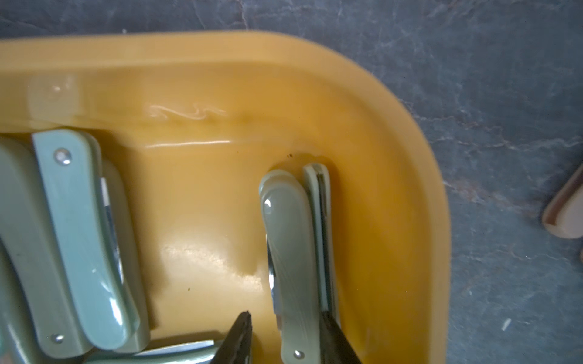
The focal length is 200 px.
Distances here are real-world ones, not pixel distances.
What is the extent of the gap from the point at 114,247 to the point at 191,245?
0.033 meters

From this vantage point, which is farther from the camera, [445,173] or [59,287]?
[445,173]

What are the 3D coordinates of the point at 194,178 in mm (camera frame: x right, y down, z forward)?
(-48, -1, 108)

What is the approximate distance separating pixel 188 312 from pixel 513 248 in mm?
203

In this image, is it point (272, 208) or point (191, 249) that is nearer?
point (272, 208)

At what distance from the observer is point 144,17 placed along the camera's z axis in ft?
0.322

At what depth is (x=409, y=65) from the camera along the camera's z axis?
4.27 inches

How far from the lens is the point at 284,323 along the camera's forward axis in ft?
0.327

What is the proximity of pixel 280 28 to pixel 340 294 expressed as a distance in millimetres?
132

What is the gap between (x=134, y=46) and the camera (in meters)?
0.041

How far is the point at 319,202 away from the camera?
9.3 centimetres

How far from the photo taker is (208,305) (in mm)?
118

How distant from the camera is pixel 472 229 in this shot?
125 mm

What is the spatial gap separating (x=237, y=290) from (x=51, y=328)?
83mm

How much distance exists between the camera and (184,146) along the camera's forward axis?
0.105 m

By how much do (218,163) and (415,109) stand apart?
110 mm

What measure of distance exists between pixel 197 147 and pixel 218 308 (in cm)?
8.7

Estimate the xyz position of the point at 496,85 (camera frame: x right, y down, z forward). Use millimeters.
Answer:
(116, -49, 113)

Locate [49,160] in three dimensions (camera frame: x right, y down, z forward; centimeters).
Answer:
(-9.8, -0.8, 8.4)

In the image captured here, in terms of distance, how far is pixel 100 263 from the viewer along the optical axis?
0.298 ft

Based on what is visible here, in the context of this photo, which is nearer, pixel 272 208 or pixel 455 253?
pixel 272 208
